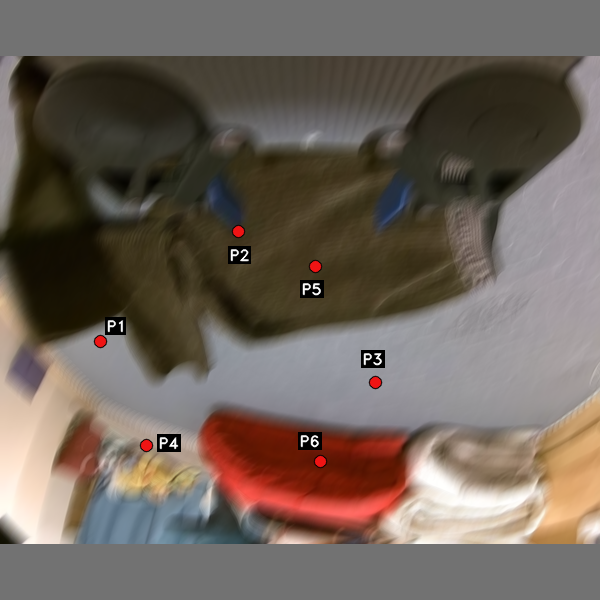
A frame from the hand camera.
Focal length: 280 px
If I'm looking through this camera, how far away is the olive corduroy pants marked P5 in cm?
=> 33
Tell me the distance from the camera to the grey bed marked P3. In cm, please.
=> 52
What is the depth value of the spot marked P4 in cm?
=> 110
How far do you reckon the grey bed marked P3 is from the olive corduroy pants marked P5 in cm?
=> 31
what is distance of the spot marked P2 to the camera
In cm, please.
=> 31
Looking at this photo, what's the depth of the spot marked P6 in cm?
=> 65
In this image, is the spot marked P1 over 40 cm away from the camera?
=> Yep
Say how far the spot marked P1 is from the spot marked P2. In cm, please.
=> 64
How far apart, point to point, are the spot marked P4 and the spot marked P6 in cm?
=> 103
